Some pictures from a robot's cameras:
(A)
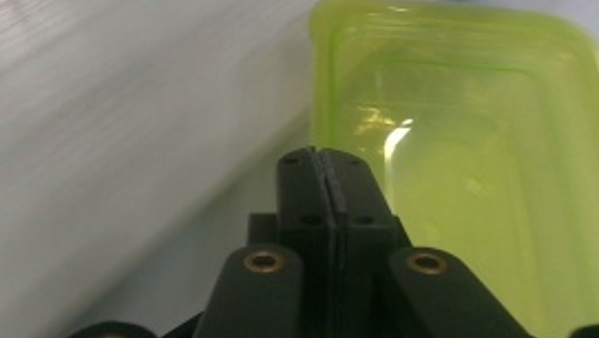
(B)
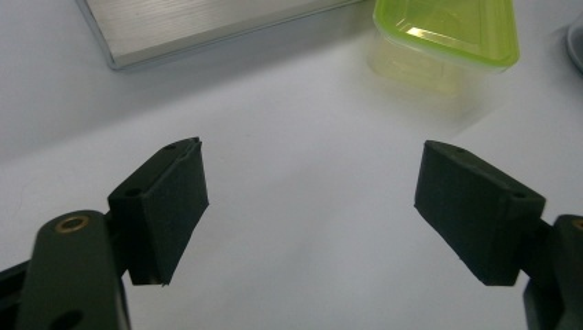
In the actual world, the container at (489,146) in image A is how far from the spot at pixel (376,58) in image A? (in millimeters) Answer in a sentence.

I get 68 mm.

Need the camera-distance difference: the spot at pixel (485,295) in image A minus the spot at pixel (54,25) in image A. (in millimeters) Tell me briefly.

Something like -145 mm.

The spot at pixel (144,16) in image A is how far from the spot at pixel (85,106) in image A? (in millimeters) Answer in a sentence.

I get 54 mm.

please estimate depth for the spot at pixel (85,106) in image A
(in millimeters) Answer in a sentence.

It's 199 mm away.

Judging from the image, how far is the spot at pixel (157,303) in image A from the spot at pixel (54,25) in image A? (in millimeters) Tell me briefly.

About 135 mm apart.

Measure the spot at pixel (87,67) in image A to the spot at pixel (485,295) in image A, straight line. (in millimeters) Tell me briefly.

roughly 192 mm

